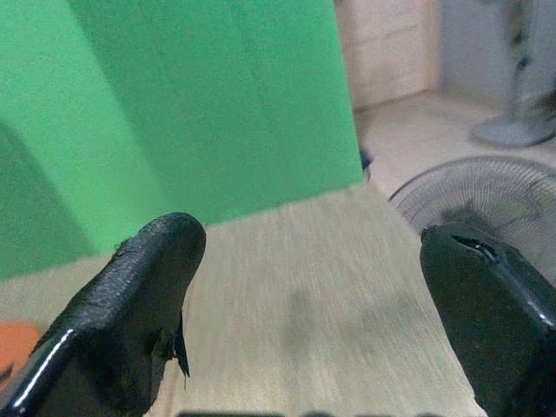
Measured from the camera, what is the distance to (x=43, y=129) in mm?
376

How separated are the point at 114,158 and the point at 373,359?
1.101 ft

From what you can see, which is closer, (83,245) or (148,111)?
(148,111)

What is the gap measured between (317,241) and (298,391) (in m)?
0.154

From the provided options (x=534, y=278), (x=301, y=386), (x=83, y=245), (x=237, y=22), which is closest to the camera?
(x=534, y=278)

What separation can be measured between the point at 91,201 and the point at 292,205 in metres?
0.242

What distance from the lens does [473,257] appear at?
0.076m

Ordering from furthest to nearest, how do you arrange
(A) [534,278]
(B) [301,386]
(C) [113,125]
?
(C) [113,125] > (B) [301,386] > (A) [534,278]

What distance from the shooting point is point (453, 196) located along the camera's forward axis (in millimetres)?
815

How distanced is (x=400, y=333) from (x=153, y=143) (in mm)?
308

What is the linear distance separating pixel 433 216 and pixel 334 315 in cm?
65.3

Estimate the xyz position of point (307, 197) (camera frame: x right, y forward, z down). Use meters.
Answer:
(0.033, 0.426, -0.015)

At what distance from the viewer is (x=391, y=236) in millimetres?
333

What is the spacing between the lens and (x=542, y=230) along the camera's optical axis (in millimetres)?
740

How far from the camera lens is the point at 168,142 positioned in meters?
0.386

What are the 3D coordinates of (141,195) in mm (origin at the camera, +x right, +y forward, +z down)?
(-167, 421, -17)

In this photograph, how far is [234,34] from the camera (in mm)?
330

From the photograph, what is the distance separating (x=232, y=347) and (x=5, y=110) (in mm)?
339

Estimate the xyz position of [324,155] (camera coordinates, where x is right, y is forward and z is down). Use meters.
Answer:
(0.050, 0.401, -0.061)

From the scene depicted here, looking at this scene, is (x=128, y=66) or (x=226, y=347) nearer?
(x=226, y=347)

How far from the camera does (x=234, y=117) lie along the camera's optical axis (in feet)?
1.225

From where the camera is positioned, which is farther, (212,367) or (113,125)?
(113,125)

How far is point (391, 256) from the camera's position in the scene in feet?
1.024
